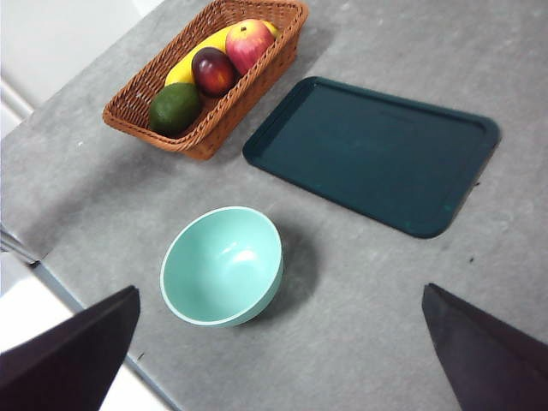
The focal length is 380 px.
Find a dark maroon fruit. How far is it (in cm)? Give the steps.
Location: (212, 70)
Opposite edges: (196, 83), (230, 60)
Apparent span = sqrt((230 - 196)^2 + (83 - 60)^2) = 41 px
Actual span: about 5.8 cm
Depth = focal length * actual span / apparent span = 380 * 5.8 / 41 = 53.8 cm
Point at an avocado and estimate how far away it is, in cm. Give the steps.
Location: (175, 107)
Opposite edges: (158, 92), (190, 124)
Apparent span = sqrt((190 - 158)^2 + (124 - 92)^2) = 45 px
Actual span: about 5.9 cm
Depth = focal length * actual span / apparent span = 380 * 5.9 / 45 = 49.8 cm
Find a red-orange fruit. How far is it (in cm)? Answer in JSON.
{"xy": [247, 43], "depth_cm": 52.6}
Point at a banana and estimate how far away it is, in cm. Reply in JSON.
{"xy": [184, 68], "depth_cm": 57.0}
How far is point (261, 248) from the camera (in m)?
0.40
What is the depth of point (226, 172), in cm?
50.1
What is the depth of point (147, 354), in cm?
39.0
